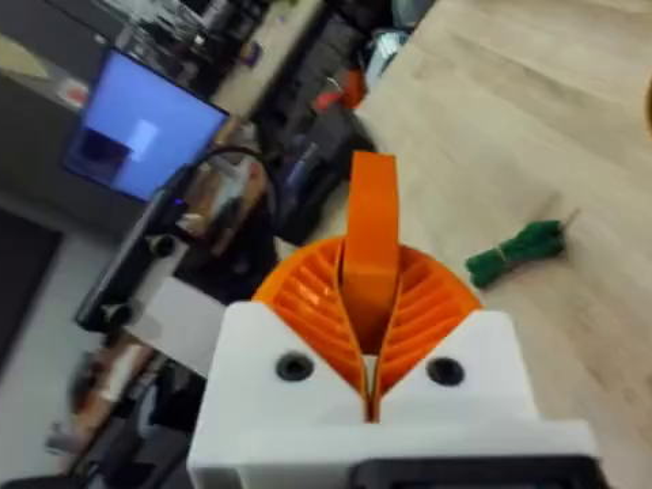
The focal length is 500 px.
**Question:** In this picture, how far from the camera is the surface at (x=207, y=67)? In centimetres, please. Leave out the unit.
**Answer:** 324.6

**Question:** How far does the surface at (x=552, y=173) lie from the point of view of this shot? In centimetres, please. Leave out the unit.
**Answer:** 50.6

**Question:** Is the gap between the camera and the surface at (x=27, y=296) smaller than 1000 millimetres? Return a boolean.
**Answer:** false

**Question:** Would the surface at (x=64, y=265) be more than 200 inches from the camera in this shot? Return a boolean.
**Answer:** false

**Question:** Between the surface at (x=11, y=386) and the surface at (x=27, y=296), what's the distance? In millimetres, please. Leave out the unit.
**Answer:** 592

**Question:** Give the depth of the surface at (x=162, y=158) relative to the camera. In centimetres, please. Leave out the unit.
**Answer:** 181.1

